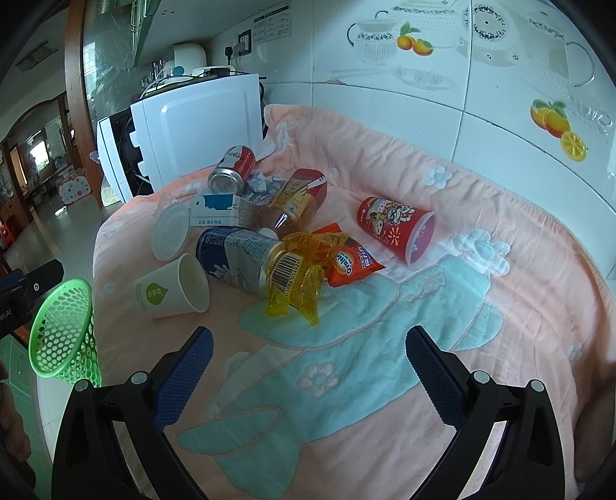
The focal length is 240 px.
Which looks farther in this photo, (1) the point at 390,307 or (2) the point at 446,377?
(1) the point at 390,307

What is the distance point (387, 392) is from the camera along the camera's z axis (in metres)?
0.213

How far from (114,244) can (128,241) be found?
0.135ft

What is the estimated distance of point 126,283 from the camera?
290mm

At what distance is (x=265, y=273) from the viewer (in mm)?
257

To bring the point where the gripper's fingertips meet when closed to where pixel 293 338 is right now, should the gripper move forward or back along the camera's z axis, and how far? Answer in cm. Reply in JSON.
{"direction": "forward", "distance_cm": 13.3}

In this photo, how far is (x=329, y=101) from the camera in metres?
0.442

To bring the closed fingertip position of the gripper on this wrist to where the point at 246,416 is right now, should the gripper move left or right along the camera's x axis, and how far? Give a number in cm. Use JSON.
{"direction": "left", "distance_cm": 6.2}

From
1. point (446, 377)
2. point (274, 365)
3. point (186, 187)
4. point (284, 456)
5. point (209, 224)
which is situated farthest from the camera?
point (186, 187)

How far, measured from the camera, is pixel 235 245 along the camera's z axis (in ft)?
0.884

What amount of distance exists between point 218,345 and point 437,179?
38.6 cm

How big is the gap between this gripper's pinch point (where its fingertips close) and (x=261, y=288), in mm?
146

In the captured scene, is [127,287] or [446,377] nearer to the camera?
[446,377]

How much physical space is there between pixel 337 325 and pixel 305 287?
2.49 inches

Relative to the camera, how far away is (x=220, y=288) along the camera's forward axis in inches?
12.18

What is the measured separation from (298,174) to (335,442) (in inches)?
16.04

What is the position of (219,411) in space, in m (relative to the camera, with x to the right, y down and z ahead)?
(-0.091, 0.157, 0.197)

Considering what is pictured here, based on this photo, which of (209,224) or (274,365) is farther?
(209,224)

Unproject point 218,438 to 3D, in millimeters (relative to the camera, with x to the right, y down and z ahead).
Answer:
(-89, 178, 176)

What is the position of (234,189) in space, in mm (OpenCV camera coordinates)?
(-128, -123, 392)

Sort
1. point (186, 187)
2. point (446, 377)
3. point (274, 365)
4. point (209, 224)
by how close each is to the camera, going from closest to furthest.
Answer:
1. point (446, 377)
2. point (274, 365)
3. point (209, 224)
4. point (186, 187)

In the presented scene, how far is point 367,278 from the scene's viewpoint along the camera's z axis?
1.061ft

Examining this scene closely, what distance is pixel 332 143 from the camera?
45.4cm

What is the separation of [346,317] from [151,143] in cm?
51.3

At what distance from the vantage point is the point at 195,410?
19.4cm

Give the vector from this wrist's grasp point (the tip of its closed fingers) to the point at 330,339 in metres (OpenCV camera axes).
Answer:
(0.025, 0.055, 0.132)

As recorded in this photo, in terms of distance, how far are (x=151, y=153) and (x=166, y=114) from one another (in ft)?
0.299
